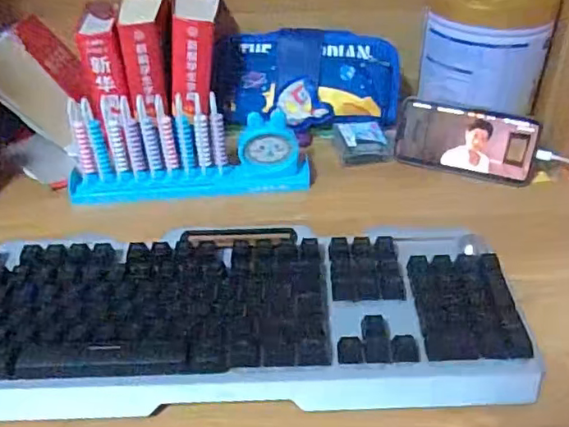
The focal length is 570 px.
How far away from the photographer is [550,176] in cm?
60.8

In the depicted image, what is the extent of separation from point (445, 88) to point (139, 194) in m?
0.341

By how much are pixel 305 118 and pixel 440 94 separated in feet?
0.503

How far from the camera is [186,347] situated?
0.407 metres

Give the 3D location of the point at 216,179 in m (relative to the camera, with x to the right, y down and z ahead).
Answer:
(-0.071, -0.035, 0.598)

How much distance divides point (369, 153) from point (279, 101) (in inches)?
4.75

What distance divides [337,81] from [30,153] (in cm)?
35.4

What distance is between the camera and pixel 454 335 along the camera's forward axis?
410 millimetres

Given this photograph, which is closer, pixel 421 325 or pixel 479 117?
pixel 421 325

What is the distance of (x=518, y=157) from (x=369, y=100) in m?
0.175

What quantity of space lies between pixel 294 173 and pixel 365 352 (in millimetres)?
243

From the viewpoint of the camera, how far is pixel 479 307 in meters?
0.419

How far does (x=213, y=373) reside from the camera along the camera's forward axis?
0.396 m

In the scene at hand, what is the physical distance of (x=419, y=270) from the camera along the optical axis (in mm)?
453

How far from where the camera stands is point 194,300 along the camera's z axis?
434 millimetres

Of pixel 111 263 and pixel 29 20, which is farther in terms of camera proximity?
pixel 29 20

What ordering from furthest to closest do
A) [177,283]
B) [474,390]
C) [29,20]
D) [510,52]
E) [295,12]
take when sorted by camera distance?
[295,12] → [29,20] → [510,52] → [177,283] → [474,390]

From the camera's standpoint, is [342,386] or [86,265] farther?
[86,265]

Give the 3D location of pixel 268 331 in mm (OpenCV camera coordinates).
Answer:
(-12, 85, 412)

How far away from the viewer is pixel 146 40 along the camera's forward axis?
0.582 metres

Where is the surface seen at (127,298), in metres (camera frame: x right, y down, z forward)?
(-0.118, 0.064, 0.435)

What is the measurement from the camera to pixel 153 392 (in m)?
0.392

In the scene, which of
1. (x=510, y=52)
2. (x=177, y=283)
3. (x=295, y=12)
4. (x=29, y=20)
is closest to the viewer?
(x=177, y=283)
